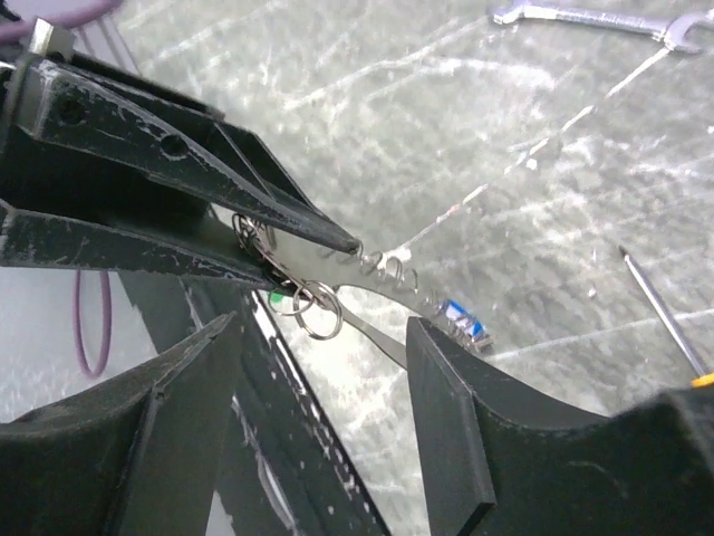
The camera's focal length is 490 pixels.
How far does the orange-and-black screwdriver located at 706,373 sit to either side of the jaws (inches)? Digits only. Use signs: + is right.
9.6
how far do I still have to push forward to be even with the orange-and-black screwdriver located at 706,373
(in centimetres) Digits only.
6.7
